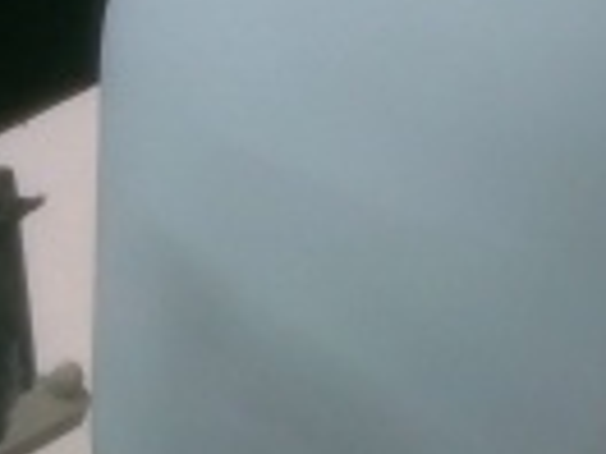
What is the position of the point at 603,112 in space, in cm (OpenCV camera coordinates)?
(3.5, -1.3, 11.2)

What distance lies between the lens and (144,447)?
0.425 feet

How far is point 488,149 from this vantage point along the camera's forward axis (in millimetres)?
110

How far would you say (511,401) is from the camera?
117 mm

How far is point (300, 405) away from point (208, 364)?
0.040 feet

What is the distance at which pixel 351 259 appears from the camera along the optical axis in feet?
0.371

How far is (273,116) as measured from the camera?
0.370 feet

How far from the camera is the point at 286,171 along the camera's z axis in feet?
0.371

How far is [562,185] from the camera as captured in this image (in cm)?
11.2

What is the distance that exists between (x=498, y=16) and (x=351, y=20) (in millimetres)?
16

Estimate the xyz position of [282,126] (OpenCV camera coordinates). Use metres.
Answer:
(-0.002, -0.012, 0.113)

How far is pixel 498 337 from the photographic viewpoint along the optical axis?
114 millimetres

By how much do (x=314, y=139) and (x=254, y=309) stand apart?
0.021 m

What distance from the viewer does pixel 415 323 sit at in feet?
0.373

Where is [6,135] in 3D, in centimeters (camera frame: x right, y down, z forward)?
(-14.0, -4.5, 48.3)
